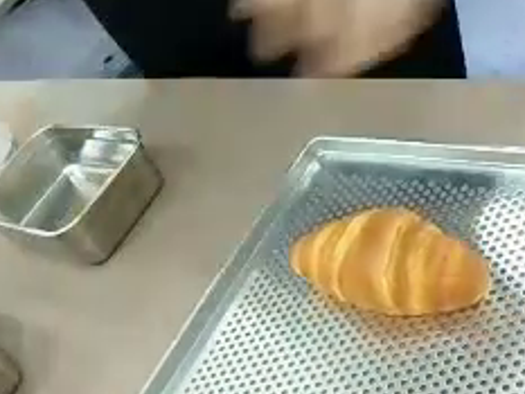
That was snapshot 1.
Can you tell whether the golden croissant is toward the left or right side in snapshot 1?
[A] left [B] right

B

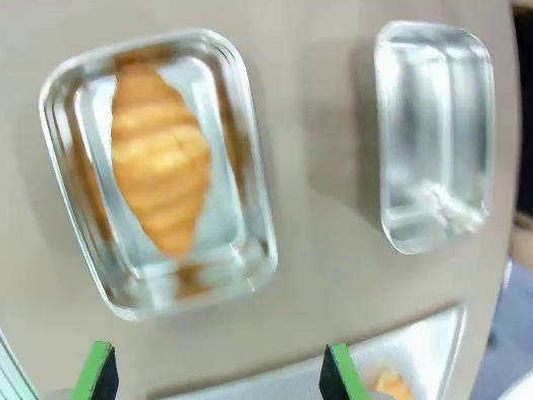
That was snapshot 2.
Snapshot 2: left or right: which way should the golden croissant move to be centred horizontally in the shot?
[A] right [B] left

A

